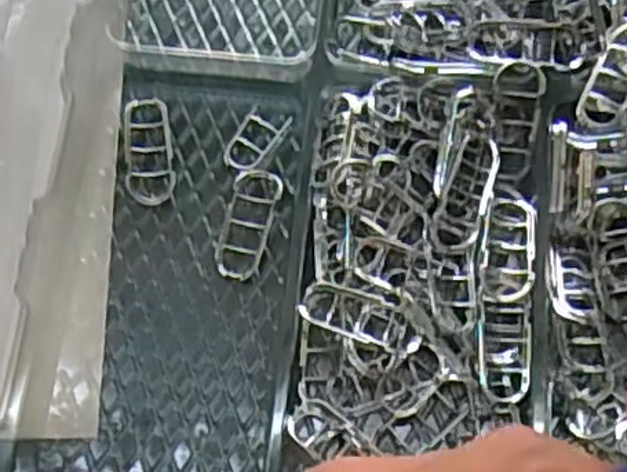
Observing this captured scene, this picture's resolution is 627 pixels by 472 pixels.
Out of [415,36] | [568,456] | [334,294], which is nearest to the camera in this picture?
[568,456]

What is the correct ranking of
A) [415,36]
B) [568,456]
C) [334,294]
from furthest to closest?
[415,36] > [334,294] > [568,456]

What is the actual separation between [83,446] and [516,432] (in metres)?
0.207

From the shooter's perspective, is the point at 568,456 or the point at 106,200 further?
the point at 106,200

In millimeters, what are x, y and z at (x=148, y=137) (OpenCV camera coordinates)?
(-79, -47, 399)

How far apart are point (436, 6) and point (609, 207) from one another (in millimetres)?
128

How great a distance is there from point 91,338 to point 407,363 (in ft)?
0.459

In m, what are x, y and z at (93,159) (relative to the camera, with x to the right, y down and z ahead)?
(-0.104, -0.036, 0.393)

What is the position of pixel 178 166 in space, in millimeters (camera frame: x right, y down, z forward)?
(-64, -33, 394)

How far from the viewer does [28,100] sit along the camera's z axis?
40.3cm

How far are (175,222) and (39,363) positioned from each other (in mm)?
87

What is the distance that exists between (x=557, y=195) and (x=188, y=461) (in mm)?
197

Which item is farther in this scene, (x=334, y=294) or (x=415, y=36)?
(x=415, y=36)

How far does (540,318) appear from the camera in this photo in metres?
0.349

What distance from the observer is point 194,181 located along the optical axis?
39.4 cm

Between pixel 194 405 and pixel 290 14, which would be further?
pixel 290 14

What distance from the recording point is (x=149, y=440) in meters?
0.352

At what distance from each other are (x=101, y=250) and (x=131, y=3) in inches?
5.13

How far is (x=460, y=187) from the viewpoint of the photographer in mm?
378

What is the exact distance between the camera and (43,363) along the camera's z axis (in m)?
0.358

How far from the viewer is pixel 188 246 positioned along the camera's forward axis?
15.11 inches

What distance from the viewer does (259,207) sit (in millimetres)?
389

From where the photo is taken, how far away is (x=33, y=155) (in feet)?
1.318
